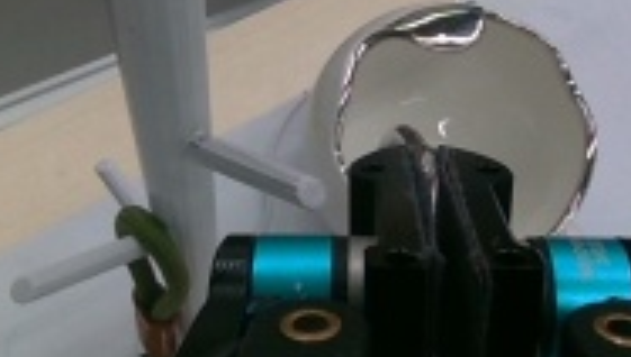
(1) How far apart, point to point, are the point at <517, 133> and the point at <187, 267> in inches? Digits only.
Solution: 7.9
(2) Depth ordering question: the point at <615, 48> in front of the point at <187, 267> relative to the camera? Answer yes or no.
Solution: No.
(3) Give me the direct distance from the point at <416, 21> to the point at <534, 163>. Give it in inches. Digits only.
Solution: 3.9
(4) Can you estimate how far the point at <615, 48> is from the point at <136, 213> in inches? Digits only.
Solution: 15.0
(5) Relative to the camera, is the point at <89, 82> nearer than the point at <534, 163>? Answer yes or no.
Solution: No.
